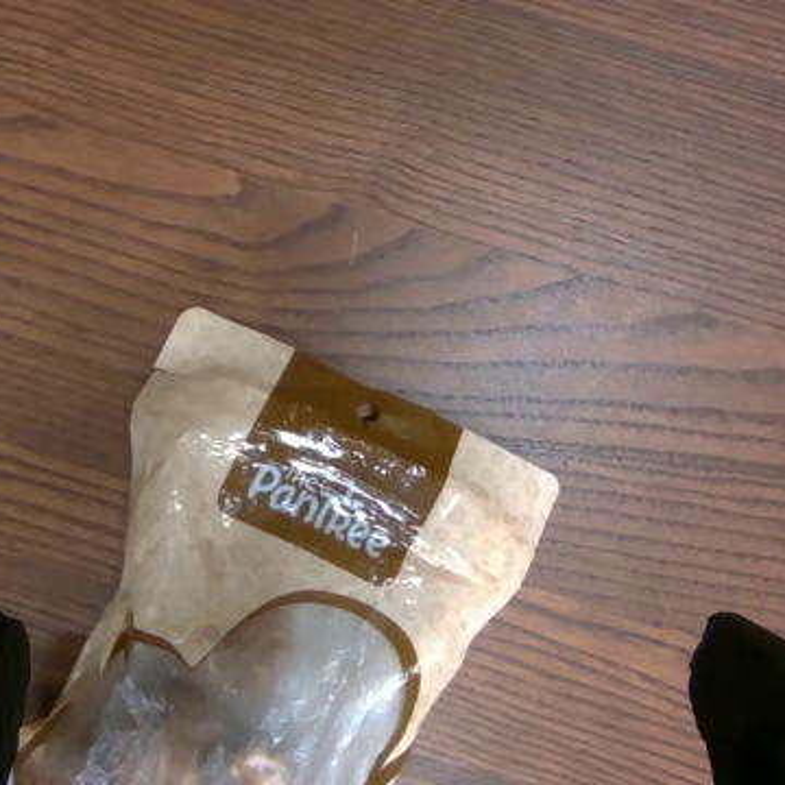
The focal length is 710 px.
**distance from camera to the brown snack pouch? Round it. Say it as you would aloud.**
Ten inches.

